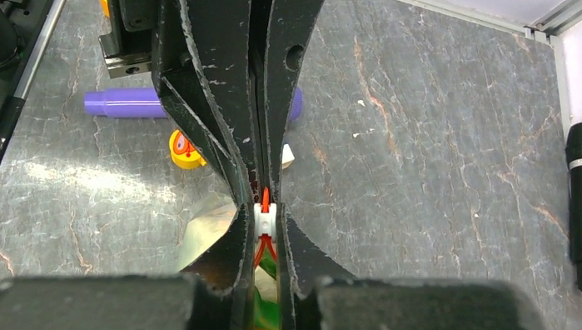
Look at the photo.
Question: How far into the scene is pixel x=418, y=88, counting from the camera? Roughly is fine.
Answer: It's about 50 cm away.

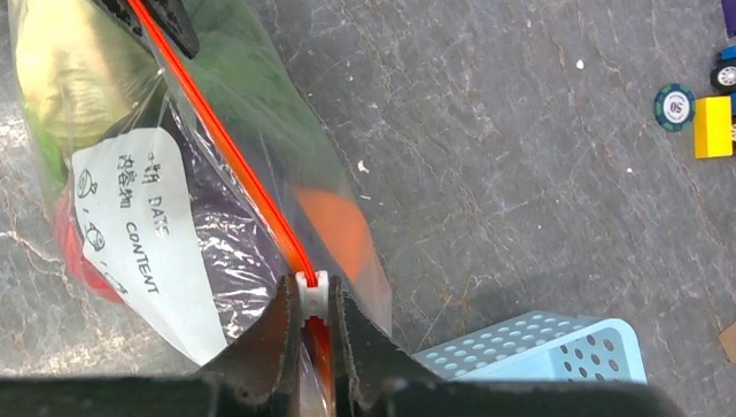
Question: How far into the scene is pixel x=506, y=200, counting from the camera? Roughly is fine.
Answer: It's about 40 cm away.

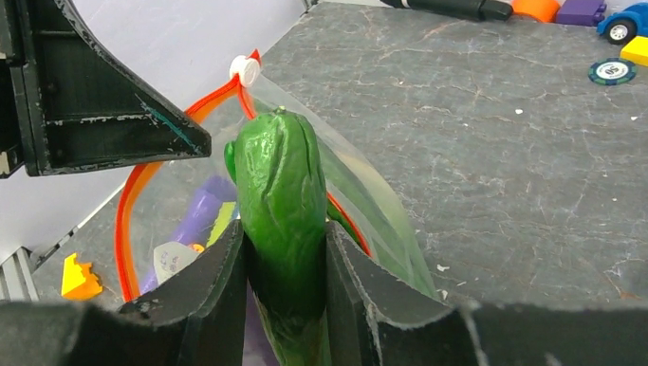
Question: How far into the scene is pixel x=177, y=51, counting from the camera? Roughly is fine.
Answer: It's about 72 cm away.

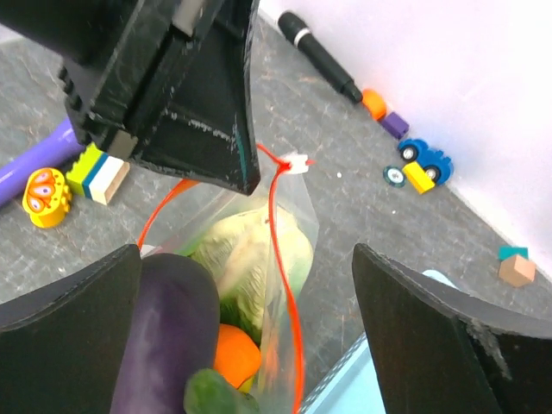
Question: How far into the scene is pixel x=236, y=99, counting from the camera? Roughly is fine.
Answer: It's about 16 cm away.

